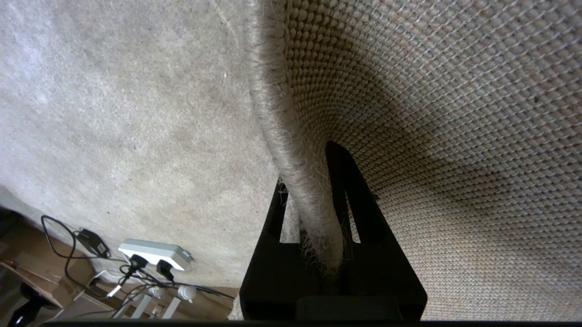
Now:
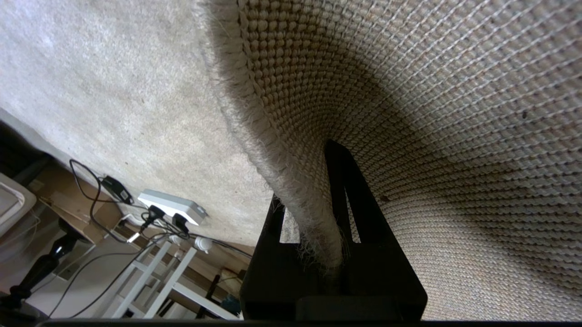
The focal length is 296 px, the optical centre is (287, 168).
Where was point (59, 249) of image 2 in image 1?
[20, 319]
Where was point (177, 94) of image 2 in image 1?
[170, 139]
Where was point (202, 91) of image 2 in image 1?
[195, 134]
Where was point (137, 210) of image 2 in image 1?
[114, 264]
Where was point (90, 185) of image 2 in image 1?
[61, 242]
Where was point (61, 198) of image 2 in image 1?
[27, 259]
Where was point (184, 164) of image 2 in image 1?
[171, 207]
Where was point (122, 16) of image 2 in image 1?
[124, 73]
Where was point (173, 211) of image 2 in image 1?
[156, 258]
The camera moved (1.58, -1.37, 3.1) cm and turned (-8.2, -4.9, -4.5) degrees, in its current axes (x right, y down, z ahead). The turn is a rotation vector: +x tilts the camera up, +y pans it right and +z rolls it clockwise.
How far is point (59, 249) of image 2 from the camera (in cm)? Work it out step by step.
Match in image 1: (20, 319)
Lens distortion: small
Without the rotation = (20, 319) rotated by (8.2, 4.9, 4.5) degrees = (67, 243)
Shift in x = 67 - 59 = 8 px, too small to triangulate
Estimated depth: about 132.9 cm
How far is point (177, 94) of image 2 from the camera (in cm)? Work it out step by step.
Match in image 1: (170, 139)
Lens distortion: small
Without the rotation = (170, 139) rotated by (8.2, 4.9, 4.5) degrees = (200, 89)
Shift in x = 200 - 177 = 23 px
Pixels from centre = 200 - 287 = -87 px
Depth = (focal length * move right - pixels from centre * move ahead) / shift = (296 * 1.58 - (-87) * 3.1) / 23 = (467.68 - (-269.7)) / 23 = 737.38 / 23 = 32.1 cm
